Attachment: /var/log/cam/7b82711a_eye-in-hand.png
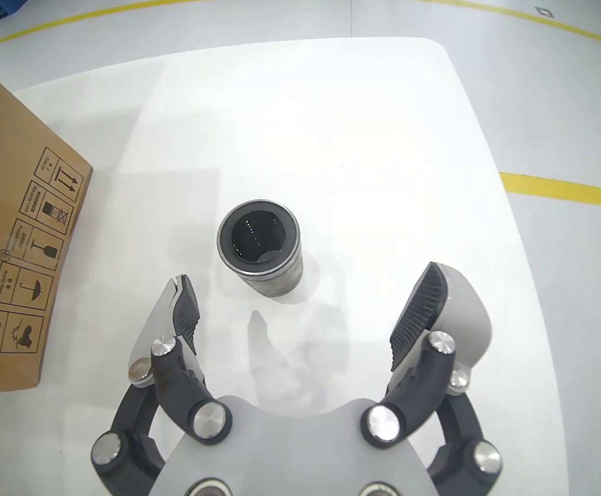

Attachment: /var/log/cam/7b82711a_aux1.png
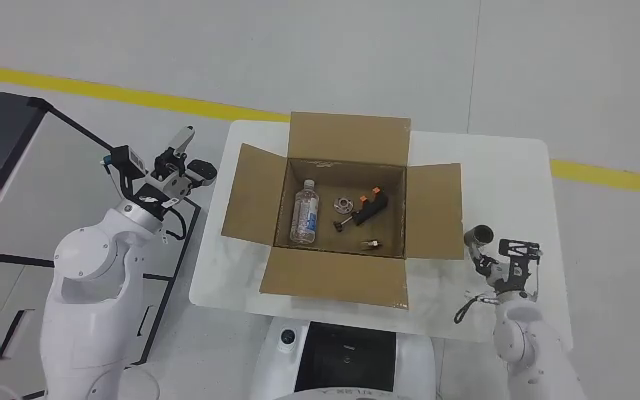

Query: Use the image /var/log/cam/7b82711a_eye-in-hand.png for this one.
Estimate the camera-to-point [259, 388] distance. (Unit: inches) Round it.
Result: 7
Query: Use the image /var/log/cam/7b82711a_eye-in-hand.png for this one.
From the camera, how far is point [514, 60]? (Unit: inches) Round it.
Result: 50
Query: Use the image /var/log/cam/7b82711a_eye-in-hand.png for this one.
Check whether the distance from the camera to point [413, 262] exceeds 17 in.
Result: Nope.
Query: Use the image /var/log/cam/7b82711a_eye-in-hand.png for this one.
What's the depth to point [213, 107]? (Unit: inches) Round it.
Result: 11
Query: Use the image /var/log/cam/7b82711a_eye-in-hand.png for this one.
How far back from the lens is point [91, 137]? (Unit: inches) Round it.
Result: 11
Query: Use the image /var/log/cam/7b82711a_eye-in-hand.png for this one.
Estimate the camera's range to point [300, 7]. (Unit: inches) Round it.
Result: 59
